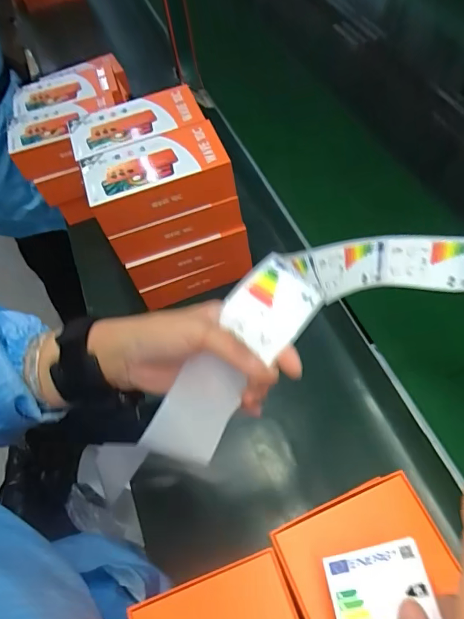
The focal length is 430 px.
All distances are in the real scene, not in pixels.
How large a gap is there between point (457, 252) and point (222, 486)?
40.7cm

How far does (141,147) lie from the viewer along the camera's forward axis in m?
0.599

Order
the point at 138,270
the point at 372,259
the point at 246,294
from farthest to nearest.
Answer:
the point at 138,270, the point at 372,259, the point at 246,294

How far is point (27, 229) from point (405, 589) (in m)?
1.149

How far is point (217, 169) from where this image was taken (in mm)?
571

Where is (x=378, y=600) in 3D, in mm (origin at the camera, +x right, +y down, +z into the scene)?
(73, 145, 201)

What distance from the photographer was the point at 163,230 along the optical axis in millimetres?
613

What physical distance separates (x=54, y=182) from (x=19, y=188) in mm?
306

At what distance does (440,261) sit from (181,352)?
0.309 metres

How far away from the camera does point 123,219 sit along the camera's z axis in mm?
579

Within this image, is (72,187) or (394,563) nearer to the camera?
(394,563)

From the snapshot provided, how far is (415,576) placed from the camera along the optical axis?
0.661 ft

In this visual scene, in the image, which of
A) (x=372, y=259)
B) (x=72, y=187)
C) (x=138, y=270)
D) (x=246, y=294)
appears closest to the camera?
(x=246, y=294)

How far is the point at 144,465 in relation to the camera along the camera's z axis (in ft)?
1.883

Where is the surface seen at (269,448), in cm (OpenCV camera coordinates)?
(5.2, 19.2, 58.1)

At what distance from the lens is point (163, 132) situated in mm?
603

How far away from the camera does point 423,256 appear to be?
46.2cm

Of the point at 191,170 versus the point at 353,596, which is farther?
the point at 191,170

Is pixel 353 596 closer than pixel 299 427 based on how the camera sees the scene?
Yes

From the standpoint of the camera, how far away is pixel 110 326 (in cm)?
30.7

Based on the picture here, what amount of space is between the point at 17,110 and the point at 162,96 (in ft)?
0.972

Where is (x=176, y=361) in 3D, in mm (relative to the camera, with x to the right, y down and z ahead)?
(-38, 36, 294)

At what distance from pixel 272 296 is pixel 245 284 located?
0.022 meters
